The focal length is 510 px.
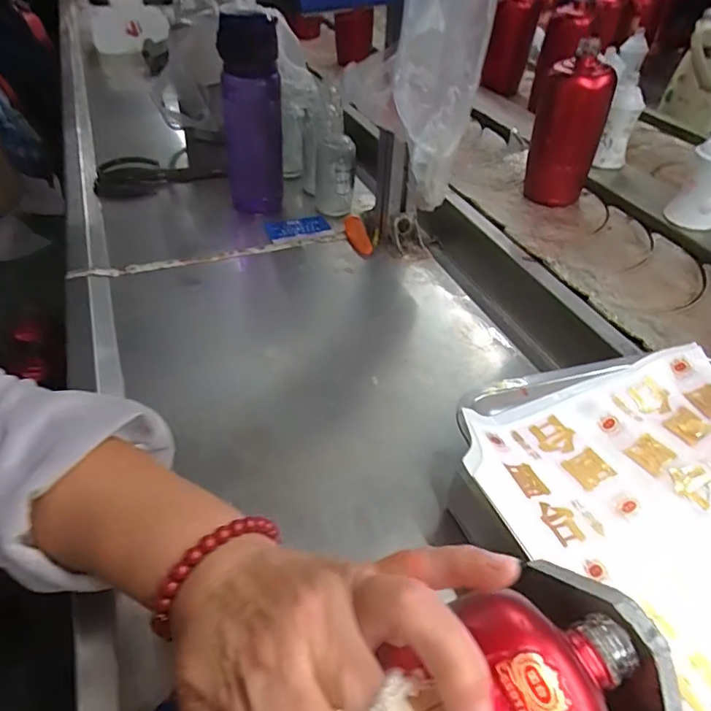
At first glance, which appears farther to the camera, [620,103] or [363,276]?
[620,103]

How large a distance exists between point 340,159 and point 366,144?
0.652 feet

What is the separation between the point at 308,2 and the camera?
435 mm

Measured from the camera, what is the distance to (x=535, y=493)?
0.334 meters

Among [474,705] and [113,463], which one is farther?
[113,463]

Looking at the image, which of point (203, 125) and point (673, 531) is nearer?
point (673, 531)

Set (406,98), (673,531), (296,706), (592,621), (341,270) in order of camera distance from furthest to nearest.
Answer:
(341,270) → (406,98) → (673,531) → (592,621) → (296,706)

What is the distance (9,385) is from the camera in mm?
296

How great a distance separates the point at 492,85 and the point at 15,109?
1.103 metres

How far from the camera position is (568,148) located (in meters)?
0.638

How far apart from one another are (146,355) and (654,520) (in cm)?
57.2

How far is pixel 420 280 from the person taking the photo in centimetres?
62.1

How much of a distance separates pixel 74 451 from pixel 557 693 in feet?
0.788

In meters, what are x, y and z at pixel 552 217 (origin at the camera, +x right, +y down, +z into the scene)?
(0.265, -0.186, 0.689)

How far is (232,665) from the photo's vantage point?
173 mm

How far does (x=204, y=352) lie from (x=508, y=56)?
833mm

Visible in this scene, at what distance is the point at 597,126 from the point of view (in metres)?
0.642

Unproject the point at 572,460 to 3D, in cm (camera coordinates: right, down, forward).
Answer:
(15.4, 7.4, 36.3)

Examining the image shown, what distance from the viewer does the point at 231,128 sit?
2.448 ft

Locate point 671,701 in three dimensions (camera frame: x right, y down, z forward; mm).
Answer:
(124, 136, 200)

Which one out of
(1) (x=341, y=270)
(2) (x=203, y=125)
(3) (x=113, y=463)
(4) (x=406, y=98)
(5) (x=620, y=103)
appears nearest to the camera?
(3) (x=113, y=463)

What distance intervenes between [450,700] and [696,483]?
288mm

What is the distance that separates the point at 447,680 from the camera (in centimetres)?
15.7
